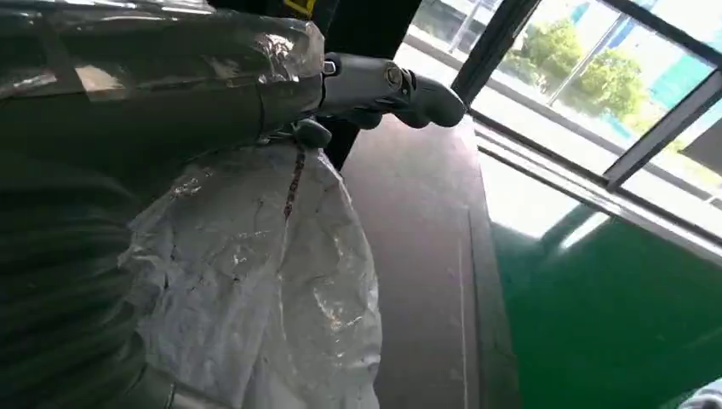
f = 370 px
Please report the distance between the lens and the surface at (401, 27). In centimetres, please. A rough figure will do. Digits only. 25
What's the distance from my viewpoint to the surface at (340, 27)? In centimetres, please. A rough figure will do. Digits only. 26
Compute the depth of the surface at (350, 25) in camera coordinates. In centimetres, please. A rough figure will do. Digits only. 26
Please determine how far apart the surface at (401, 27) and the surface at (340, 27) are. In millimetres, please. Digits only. 43
